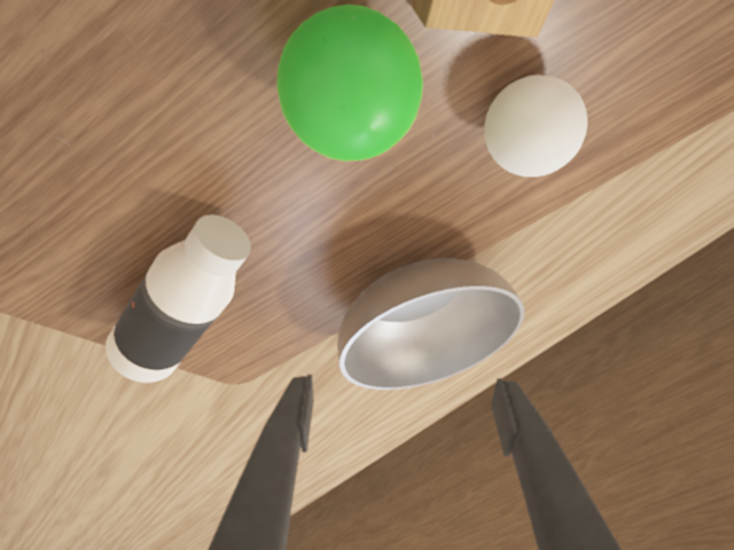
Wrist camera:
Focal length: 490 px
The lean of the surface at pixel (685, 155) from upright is 90°.
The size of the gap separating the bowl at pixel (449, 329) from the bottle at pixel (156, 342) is 77 mm.
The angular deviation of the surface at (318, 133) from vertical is 52°.
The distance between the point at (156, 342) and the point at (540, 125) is 225 mm.
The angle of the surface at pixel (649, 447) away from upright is 0°.
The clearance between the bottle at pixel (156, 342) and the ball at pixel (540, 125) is 132 mm.
